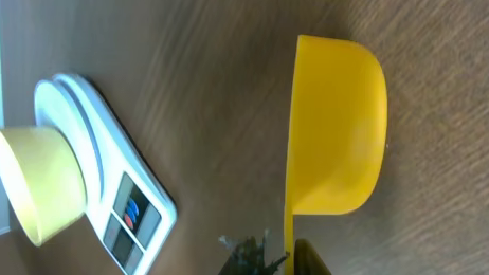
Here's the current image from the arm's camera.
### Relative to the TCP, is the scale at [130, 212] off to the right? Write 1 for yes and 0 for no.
0

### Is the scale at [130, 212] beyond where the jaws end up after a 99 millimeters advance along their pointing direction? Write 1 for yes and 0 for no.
1

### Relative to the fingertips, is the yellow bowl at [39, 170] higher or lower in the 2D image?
higher

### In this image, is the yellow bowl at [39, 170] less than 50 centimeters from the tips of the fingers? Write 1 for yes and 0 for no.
1

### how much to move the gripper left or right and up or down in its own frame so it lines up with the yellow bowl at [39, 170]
207 millimeters left and 85 millimeters down

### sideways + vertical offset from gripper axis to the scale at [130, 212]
138 millimeters left and 132 millimeters down

